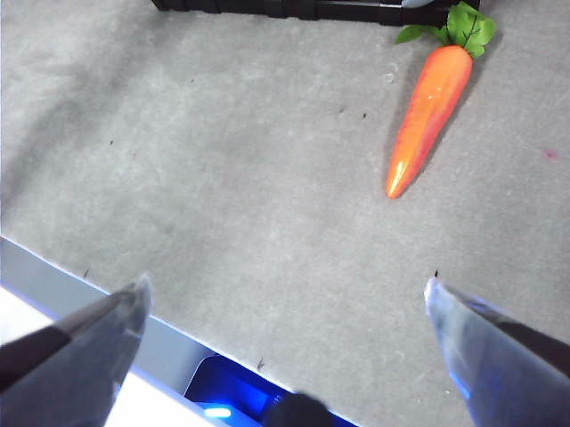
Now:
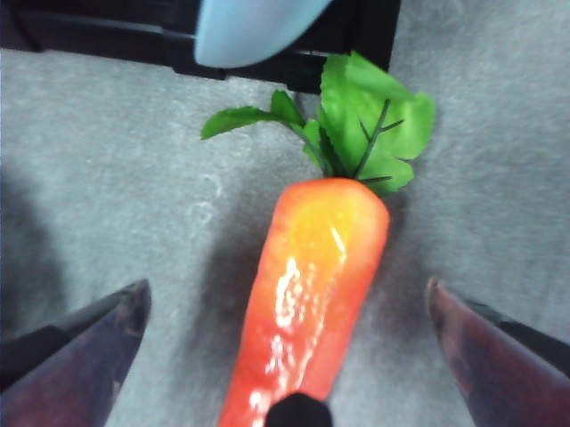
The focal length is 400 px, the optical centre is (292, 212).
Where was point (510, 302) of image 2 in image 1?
[526, 106]
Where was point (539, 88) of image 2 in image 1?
[551, 24]
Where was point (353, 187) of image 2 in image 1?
[458, 48]
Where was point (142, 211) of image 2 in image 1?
[362, 78]
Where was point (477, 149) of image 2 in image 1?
[519, 49]
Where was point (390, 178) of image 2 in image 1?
[475, 53]
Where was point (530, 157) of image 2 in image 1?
[543, 51]
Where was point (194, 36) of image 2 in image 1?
[393, 5]
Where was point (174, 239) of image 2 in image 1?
[375, 88]
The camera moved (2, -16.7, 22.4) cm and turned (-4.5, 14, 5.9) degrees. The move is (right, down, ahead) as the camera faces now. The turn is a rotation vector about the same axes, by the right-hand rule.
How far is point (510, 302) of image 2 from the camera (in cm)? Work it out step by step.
In image 1: (526, 106)
Lens distortion: small
Without the rotation = (526, 106) rotated by (4.5, -14, -5.9) degrees = (401, 67)
Disparity in y = 67 - 302 = -235 px
Pixels from centre = 67 - 212 = -145 px
Depth = (focal length * move down - pixels from centre * move ahead) / disparity = (400 * (-16.7) - (-145) * 22.4) / (-235) = (-6680 - (-3248)) / (-235) = -3432 / (-235) = 14.6 cm
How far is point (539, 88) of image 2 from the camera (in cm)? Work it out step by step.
In image 1: (551, 24)
Lens distortion: small
Without the rotation = (551, 24) rotated by (4.5, -14, -5.9) degrees = (417, -12)
Disparity in x = 417 - 539 = -122 px
Pixels from centre = 417 - 292 = 125 px
Depth = (focal length * move right - pixels from centre * move ahead) / disparity = (400 * 2 - 125 * 22.4) / (-122) = (800 - 2800) / (-122) = -2000 / (-122) = 16.4 cm
